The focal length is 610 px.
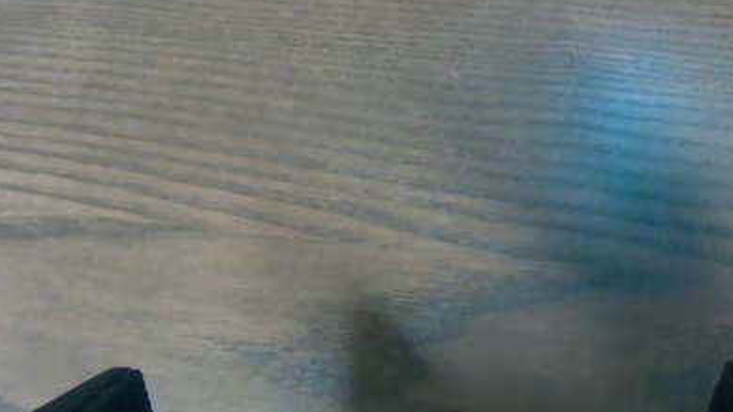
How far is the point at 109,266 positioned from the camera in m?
0.206

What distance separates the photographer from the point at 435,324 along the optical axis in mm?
179

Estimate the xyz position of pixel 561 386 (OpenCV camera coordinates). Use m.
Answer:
(0.054, 0.050, 0.166)

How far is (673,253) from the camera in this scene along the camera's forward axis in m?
0.175

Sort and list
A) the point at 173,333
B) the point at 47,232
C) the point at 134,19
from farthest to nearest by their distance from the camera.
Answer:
the point at 134,19 > the point at 47,232 > the point at 173,333

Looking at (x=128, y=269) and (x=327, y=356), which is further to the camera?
(x=128, y=269)

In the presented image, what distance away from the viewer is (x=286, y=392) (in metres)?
0.179

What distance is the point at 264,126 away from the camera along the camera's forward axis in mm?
218

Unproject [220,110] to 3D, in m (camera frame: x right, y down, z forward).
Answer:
(-0.052, -0.035, 0.224)

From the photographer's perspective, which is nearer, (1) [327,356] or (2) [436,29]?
(1) [327,356]

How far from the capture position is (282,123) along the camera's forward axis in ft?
0.713

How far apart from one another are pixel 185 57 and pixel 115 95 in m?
0.029

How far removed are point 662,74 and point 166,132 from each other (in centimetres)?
17.5

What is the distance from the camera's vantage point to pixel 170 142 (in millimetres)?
222

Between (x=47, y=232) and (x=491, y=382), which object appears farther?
(x=47, y=232)

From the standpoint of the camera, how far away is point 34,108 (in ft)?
0.783

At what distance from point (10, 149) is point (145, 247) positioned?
72 millimetres

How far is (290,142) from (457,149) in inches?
2.27

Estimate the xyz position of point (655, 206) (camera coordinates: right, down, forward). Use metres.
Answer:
(0.089, 0.000, 0.182)

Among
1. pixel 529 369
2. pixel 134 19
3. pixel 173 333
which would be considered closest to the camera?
pixel 529 369

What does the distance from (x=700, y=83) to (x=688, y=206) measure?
46 millimetres

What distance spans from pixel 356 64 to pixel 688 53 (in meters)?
0.118

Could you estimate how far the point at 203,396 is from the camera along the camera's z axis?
0.183 meters
